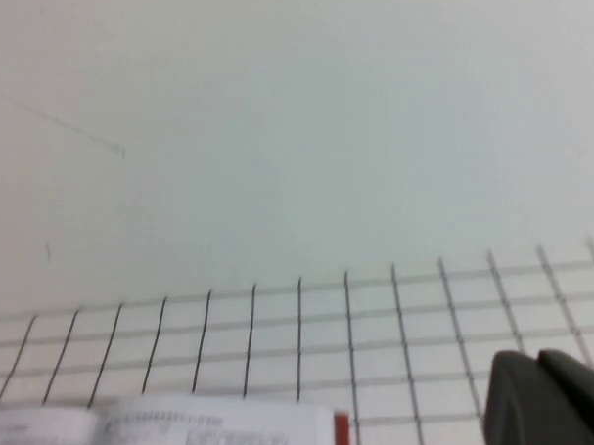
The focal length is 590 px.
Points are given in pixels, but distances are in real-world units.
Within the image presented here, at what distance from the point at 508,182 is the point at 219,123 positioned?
10.31 inches

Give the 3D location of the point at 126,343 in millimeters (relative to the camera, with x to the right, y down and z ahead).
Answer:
(-169, 121, 589)

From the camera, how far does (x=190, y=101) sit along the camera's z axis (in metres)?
0.479

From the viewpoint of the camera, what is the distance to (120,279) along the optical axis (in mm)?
610

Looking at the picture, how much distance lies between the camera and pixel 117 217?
55.6cm

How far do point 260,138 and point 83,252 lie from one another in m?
0.222

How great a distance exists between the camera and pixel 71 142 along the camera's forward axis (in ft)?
1.647

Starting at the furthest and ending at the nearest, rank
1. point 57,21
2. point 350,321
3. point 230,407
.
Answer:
point 350,321, point 230,407, point 57,21

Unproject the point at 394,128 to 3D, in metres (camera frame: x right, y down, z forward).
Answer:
(0.082, -0.078, 0.498)

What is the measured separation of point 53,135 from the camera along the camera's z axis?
497mm

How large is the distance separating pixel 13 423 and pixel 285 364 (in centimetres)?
25.2

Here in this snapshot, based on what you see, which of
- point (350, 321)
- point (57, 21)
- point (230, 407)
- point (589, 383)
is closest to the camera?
point (589, 383)

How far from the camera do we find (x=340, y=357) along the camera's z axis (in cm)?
53.2

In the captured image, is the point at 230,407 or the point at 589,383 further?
the point at 230,407

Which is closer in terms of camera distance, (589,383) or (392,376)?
(589,383)

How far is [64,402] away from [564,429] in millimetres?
545

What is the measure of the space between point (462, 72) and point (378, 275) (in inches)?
8.75

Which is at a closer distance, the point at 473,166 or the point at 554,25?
the point at 554,25

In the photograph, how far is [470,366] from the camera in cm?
50.2

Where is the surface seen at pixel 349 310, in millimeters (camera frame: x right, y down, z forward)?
(51, 85, 573)

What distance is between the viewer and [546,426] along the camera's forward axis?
0.086 m

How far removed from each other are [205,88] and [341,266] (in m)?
0.233

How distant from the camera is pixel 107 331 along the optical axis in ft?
1.991
